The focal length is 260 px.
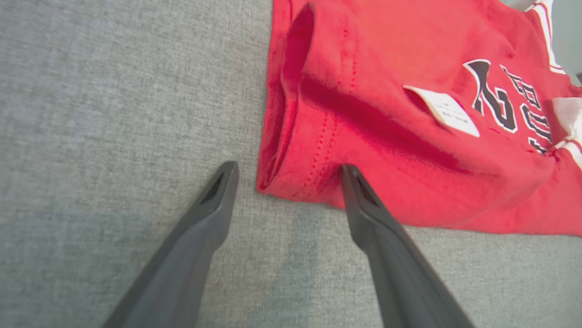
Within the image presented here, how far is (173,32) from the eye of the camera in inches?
3.76

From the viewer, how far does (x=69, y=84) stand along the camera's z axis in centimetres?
7.7

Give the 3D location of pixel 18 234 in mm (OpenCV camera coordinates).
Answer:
(-77, 20, 66)

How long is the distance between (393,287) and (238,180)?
0.058 m

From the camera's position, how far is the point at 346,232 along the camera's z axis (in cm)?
11.9

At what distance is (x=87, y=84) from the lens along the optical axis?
0.261 feet

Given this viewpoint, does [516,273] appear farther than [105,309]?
Yes

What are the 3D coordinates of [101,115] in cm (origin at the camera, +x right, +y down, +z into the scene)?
(-6.2, -1.6, 8.0)

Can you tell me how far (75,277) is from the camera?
7.1 cm

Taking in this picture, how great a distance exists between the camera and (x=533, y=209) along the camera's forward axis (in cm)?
18.6

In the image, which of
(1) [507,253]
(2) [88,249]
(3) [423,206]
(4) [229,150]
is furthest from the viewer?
(1) [507,253]

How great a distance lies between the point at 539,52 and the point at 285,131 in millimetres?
312

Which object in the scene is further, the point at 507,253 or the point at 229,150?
the point at 507,253

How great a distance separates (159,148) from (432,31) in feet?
0.633

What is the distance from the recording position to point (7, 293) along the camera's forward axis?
0.208ft

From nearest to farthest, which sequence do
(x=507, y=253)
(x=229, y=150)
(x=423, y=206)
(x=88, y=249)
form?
(x=88, y=249)
(x=229, y=150)
(x=423, y=206)
(x=507, y=253)

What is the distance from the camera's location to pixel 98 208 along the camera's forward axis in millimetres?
76

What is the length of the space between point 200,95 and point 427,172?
112mm

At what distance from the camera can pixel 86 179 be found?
76mm

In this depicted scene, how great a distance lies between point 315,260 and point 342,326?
32 mm

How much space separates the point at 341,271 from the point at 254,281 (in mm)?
40

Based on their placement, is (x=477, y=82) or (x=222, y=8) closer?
(x=222, y=8)

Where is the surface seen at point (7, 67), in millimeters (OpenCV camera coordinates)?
(-86, -30, 70)
